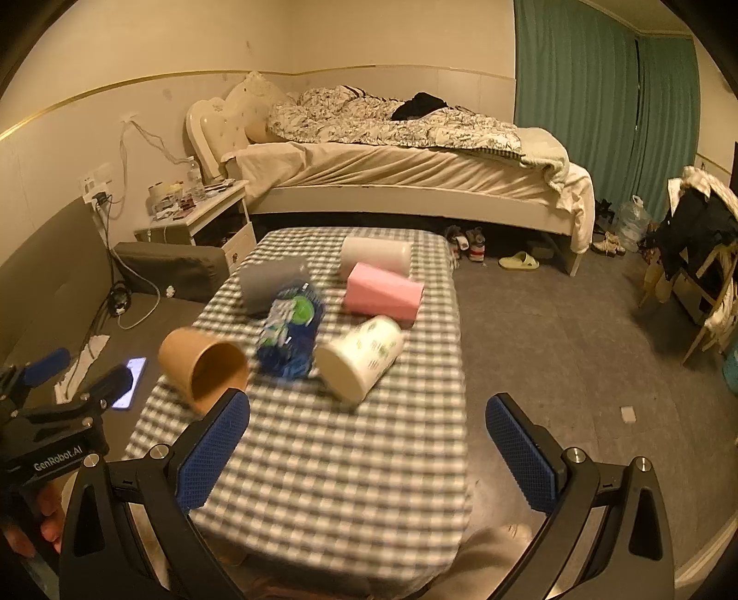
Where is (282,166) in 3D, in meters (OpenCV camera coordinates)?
(-0.428, -0.717, 1.250)

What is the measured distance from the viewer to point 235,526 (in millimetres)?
189

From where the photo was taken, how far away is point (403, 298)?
35.8 centimetres

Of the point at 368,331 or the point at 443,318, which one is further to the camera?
the point at 443,318

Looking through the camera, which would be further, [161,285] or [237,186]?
[237,186]

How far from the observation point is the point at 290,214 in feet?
5.508

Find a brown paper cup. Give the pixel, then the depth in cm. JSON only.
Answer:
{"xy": [202, 369], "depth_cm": 32.3}

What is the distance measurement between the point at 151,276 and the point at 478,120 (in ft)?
6.109

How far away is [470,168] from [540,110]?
6.155 ft

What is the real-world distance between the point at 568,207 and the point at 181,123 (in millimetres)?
2021

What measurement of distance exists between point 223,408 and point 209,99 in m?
1.899

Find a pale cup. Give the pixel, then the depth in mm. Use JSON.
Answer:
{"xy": [376, 254], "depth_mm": 410}

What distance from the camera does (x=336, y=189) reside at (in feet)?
4.154

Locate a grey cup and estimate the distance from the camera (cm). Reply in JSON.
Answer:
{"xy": [274, 285], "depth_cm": 37.9}

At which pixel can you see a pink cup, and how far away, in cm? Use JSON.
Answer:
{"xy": [383, 291], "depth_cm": 36.1}

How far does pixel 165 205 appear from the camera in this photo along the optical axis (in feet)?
3.025

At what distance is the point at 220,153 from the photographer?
123.9 centimetres

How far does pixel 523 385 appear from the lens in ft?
2.835

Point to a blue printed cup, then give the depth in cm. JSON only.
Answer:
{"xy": [290, 335], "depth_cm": 29.0}

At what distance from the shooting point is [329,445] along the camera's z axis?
0.861 feet

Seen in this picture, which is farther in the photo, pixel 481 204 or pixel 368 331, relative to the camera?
pixel 481 204

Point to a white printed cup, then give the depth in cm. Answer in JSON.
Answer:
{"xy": [359, 363], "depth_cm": 26.6}

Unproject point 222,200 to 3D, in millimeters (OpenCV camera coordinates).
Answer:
(-634, -475, 1049)
